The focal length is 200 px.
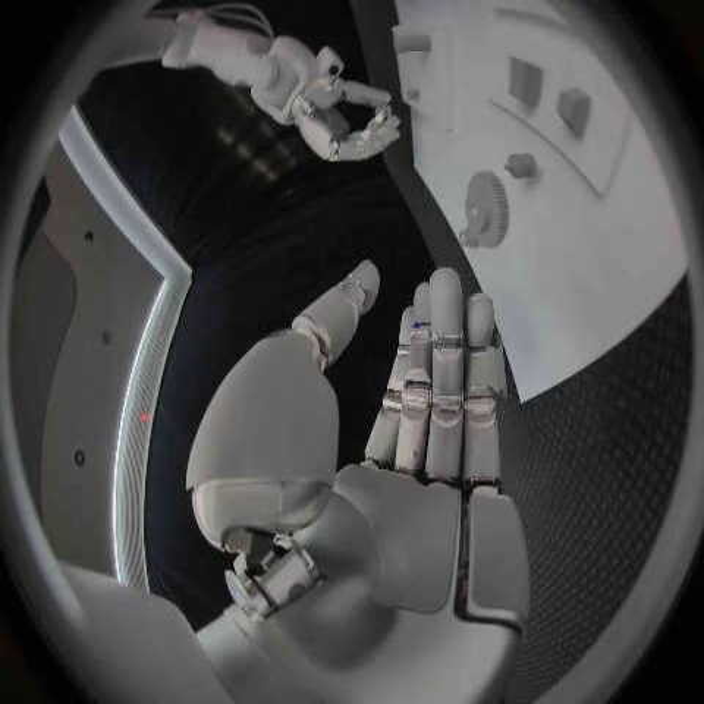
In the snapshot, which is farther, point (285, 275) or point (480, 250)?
point (285, 275)

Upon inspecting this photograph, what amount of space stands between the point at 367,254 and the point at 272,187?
2.679 ft

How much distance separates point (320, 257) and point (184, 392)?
106.2 centimetres

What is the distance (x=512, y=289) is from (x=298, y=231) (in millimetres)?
1207

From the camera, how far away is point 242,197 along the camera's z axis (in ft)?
3.573

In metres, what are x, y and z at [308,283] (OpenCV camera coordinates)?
(-0.228, -0.271, 0.943)

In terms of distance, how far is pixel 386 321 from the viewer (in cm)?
77.9

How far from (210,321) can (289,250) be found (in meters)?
0.633

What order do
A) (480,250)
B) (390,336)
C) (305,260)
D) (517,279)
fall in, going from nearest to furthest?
(517,279)
(480,250)
(390,336)
(305,260)

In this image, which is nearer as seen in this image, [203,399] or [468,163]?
[468,163]

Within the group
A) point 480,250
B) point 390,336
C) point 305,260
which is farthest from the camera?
point 305,260

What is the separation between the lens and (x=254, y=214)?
1.206 metres

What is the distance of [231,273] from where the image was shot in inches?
46.22

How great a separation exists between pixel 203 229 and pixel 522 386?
1850 mm

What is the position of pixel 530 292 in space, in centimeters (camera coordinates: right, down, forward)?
(14.7, -4.1, 12.7)

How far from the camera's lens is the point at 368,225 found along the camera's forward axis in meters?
0.975

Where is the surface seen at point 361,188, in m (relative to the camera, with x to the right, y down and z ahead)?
(0.039, -0.827, 1.099)

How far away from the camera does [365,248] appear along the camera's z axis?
36.42 inches

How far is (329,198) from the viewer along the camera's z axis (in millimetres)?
1139

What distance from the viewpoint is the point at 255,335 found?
0.919 meters

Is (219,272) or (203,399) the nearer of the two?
(203,399)

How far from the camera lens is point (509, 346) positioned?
6.90 inches

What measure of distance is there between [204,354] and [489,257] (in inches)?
52.79
